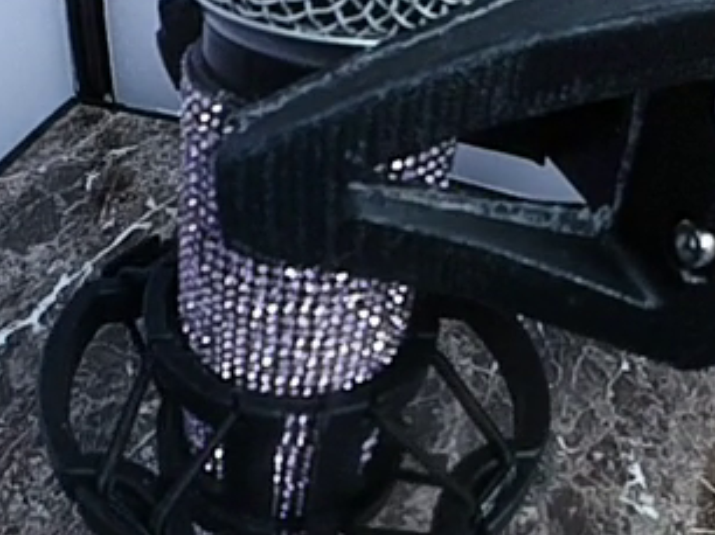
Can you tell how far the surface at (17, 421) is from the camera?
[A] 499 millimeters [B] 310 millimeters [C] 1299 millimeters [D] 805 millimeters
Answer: A
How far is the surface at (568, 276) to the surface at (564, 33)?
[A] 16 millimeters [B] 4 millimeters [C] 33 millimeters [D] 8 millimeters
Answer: C
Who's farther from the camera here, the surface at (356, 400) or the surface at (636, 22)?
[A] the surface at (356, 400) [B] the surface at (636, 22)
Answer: A
